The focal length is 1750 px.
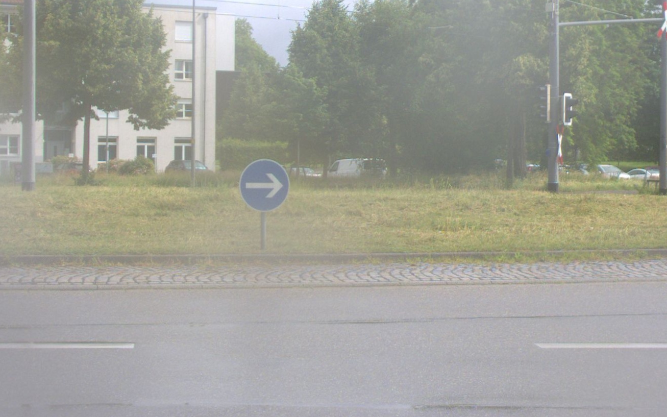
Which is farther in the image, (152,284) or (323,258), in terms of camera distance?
(323,258)

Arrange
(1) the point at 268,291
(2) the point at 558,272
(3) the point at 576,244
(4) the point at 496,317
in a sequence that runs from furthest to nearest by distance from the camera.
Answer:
(3) the point at 576,244 > (2) the point at 558,272 > (1) the point at 268,291 > (4) the point at 496,317

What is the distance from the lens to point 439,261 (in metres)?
19.5

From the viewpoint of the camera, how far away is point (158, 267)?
18.6 m

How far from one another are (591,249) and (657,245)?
118cm

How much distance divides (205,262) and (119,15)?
61228 millimetres

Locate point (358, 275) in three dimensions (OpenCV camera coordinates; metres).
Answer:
(0.28, 0.75, 19.79)

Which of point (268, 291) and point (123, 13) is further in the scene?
point (123, 13)

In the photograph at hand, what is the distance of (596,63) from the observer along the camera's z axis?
75757 millimetres

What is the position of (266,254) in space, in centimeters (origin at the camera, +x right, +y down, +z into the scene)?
(-75, 51, 1957)

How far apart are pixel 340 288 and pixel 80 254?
10.3 ft

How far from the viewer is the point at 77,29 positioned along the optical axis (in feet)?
257

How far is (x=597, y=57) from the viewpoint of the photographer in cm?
7585

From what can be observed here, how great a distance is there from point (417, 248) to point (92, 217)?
21.2 feet

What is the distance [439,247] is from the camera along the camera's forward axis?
20.1m

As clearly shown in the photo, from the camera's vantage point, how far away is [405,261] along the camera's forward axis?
19.6 metres

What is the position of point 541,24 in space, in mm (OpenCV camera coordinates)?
(9089, -7983, 76440)

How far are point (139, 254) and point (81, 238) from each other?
1806 mm

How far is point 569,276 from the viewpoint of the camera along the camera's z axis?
60.2ft

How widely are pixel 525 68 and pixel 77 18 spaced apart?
2012 cm

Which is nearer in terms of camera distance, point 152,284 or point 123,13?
point 152,284

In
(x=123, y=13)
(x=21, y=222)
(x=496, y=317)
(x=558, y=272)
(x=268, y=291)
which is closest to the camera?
(x=496, y=317)

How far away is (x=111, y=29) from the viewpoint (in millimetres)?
78082
